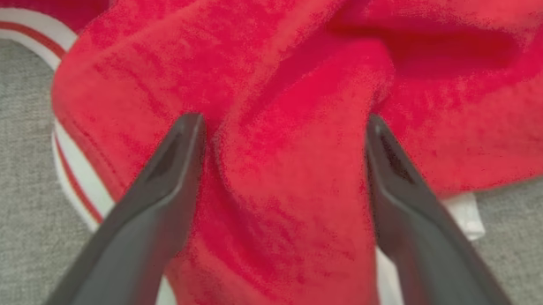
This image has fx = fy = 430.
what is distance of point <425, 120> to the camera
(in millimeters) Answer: 117 mm
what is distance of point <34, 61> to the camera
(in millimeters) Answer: 145 mm
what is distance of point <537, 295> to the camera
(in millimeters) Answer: 127 mm
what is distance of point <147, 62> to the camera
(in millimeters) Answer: 108 mm
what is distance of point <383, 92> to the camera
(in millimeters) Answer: 111 mm
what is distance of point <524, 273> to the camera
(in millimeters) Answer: 129 mm
